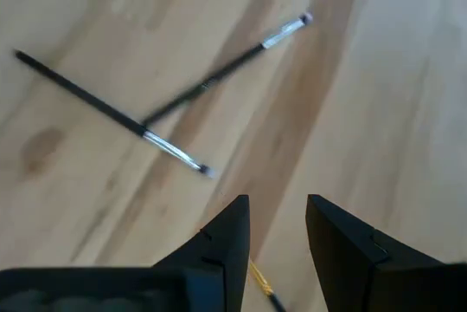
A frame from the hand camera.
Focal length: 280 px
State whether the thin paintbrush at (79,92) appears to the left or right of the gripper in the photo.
left
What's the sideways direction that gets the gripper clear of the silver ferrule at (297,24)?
left
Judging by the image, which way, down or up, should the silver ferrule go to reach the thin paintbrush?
down
